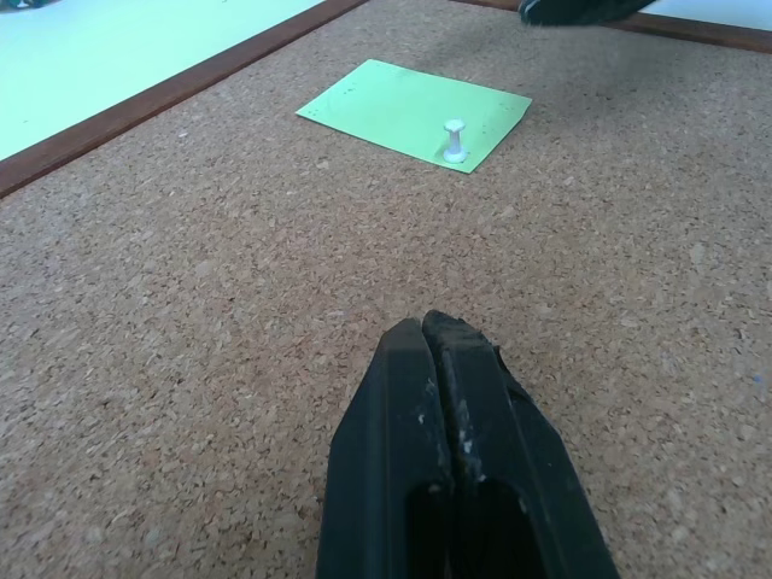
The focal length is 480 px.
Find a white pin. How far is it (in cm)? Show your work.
Location: (454, 153)
Endpoints: (455, 120), (455, 163)
Apparent span = 163 − 120 = 43 px
Physical span ≈ 1.4 cm
Depth = focal length × physical span ÷ apparent span = 480 × 1.4 ÷ 43 = 15.6 cm
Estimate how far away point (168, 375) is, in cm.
10.4
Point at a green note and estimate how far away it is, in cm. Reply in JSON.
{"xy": [395, 107], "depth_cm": 17.7}
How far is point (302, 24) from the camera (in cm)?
23.3
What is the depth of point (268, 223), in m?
0.14
